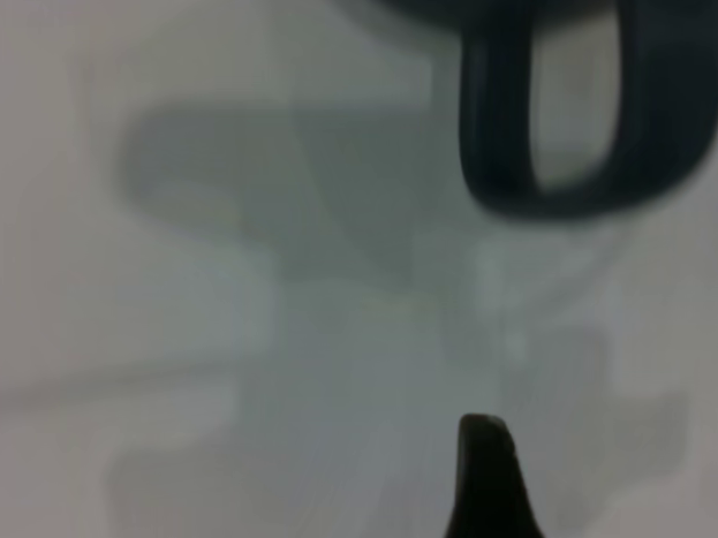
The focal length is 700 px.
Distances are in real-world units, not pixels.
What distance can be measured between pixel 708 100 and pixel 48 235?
170mm

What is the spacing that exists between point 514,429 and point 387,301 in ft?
0.177

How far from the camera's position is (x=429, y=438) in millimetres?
188

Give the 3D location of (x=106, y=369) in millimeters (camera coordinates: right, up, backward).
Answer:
(-58, -23, -161)

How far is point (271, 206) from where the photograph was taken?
0.165 m

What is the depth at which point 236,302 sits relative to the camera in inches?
6.56

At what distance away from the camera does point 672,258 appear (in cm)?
19.9

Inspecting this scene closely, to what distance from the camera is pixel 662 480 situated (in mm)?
214

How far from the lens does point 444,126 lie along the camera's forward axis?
0.567ft

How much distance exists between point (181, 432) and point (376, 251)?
6.4 centimetres

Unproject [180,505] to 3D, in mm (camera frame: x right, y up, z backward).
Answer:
(-44, -58, -172)

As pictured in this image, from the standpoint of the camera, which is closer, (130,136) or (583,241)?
(130,136)

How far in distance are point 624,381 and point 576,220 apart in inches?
2.00

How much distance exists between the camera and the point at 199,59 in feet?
0.506

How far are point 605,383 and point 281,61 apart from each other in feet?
0.412

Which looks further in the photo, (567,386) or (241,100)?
(567,386)

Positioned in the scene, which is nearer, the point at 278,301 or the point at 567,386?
the point at 278,301

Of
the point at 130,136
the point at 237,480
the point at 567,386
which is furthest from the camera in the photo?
the point at 567,386

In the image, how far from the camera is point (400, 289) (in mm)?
178

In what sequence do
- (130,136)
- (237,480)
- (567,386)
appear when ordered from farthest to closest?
1. (567,386)
2. (237,480)
3. (130,136)

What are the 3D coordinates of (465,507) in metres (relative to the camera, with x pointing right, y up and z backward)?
(0.014, -0.032, -0.094)

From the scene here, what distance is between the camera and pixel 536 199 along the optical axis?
0.602 ft

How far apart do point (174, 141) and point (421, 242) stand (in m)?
0.064
